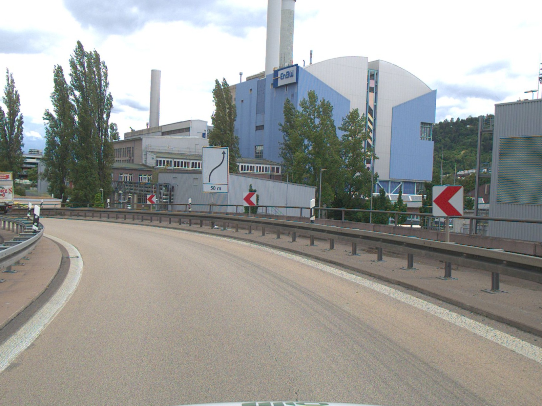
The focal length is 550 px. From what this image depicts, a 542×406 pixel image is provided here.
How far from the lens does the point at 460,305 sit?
7.61 metres

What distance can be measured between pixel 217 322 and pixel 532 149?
41921 mm

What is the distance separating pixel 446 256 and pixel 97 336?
226 inches

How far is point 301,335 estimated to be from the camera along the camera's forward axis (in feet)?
20.6

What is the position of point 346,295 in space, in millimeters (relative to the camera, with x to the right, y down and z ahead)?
(1169, 1368, 8490)

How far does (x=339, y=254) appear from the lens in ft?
43.9

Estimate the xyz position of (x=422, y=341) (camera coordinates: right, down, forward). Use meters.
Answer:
(1.59, 1.39, 5.82)

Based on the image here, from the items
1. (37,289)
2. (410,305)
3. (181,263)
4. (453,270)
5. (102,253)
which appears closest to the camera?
(410,305)

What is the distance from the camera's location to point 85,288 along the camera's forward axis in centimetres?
980

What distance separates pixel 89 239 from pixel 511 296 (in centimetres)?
1785

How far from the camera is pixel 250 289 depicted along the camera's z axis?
9.41 meters

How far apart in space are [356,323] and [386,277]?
3489 millimetres

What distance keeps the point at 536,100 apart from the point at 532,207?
7.86m

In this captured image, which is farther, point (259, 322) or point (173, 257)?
point (173, 257)

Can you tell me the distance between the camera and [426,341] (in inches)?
227

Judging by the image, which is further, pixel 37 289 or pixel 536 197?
pixel 536 197

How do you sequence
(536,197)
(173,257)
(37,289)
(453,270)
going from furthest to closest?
1. (536,197)
2. (173,257)
3. (453,270)
4. (37,289)

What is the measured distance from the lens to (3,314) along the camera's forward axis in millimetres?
7261

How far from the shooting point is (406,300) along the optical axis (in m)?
8.09

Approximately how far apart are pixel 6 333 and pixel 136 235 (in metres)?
16.9

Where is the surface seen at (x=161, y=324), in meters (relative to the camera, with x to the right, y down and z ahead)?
(-1.37, 1.46, 6.82)

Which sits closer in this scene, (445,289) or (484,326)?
(484,326)

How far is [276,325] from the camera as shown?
6754mm
